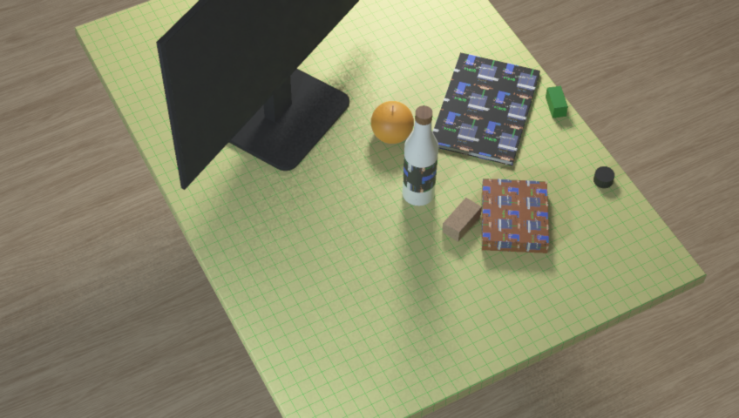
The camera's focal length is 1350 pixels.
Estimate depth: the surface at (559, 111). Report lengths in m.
Around 2.58 meters.

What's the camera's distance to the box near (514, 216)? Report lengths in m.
Around 2.42 meters.

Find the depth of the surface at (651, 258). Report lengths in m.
Around 2.41 meters.

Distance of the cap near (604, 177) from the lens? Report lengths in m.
Around 2.49 meters.

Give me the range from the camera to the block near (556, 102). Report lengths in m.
Around 2.58 meters.

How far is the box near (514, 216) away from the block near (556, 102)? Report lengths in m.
Around 0.28 meters.

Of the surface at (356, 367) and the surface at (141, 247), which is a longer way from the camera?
The surface at (141, 247).

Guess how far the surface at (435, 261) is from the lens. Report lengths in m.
Around 2.40 meters.

